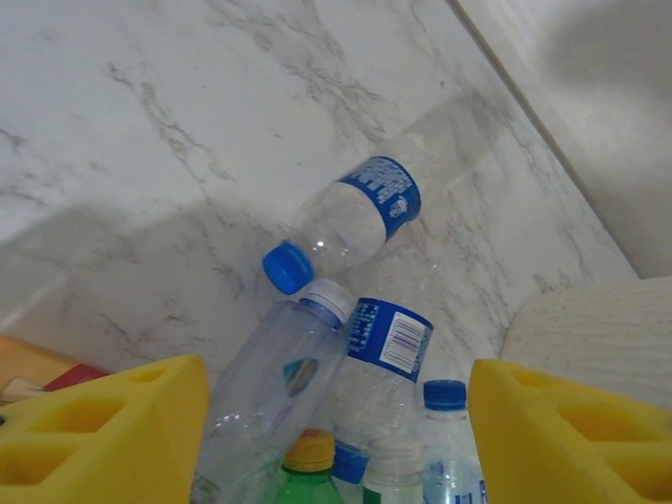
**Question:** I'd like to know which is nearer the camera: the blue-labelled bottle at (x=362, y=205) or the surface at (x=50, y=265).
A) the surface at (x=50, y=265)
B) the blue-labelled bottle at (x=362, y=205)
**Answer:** A) the surface at (x=50, y=265)

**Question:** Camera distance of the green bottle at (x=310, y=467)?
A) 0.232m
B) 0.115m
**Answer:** A) 0.232m

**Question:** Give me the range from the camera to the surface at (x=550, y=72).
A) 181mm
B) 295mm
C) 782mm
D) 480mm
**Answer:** D) 480mm

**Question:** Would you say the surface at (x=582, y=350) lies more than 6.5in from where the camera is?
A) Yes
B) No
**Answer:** A) Yes

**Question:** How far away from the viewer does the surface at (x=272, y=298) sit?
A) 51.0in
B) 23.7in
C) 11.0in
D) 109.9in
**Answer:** C) 11.0in

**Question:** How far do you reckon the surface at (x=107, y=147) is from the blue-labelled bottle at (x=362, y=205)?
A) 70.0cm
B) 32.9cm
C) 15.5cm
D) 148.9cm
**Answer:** C) 15.5cm

